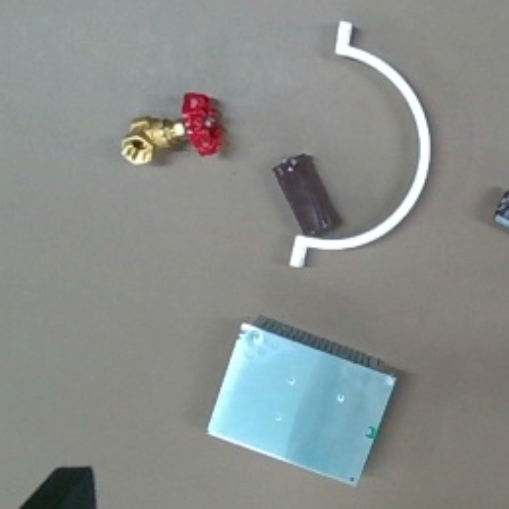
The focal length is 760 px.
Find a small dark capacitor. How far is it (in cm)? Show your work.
Position in the image: (303, 187)
Endpoints: (288, 157), (323, 232)
Apparent size = sqrt((323 - 288)^2 + (232 - 157)^2) = 83 px
Actual size: about 6.6 cm
Depth = focal length * actual size / apparent size = 760 * 6.6 / 83 = 60.4 cm
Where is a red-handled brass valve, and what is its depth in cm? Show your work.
Position in the image: (197, 128)
Endpoints: (127, 134), (221, 120)
Apparent size = sqrt((221 - 127)^2 + (134 - 120)^2) = 95 px
Actual size: about 7.4 cm
Depth = focal length * actual size / apparent size = 760 * 7.4 / 95 = 59.2 cm
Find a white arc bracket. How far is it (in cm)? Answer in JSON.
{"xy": [346, 48], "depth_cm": 59.4}
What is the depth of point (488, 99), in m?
0.61
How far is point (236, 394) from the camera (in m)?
0.61
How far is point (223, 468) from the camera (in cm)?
66.0
